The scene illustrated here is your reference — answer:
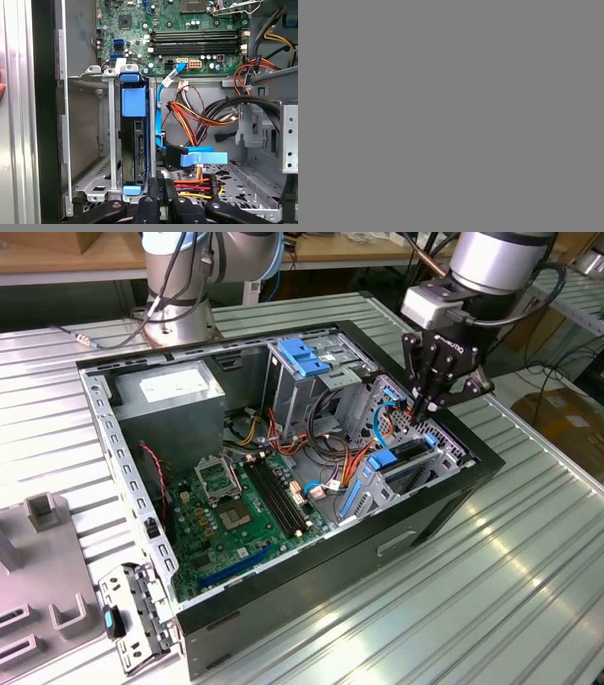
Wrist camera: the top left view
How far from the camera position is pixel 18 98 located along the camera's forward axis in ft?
1.155

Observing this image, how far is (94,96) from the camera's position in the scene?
31.7 cm

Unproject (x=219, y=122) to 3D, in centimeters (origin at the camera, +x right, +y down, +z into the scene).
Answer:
(9.2, 1.3, 25.4)

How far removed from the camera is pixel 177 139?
33.0 cm

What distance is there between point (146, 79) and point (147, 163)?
82 millimetres

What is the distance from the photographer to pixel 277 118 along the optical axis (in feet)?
0.693

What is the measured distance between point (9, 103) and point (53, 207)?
10.64 inches

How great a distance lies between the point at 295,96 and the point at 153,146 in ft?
0.511

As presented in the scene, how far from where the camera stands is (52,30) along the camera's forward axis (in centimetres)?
16.5

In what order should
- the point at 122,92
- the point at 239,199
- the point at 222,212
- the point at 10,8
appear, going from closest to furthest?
the point at 222,212, the point at 122,92, the point at 239,199, the point at 10,8

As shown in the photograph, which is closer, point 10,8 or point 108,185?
point 108,185

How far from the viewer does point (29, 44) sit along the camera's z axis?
13.61 inches

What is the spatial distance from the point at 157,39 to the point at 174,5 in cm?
6.2

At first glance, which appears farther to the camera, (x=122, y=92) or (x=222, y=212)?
(x=122, y=92)

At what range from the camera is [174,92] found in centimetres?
32.3

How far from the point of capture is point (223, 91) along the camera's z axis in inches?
12.60

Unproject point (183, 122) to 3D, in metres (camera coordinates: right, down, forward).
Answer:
(0.046, 0.014, 0.254)

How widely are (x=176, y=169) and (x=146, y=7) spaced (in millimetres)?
251

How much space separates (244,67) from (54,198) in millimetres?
290

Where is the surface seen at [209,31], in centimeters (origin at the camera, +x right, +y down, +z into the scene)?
(9.5, -12.6, 30.1)

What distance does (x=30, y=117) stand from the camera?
0.353m

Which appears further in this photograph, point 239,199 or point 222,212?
point 239,199

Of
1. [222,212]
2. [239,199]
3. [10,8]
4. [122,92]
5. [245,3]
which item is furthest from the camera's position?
[10,8]
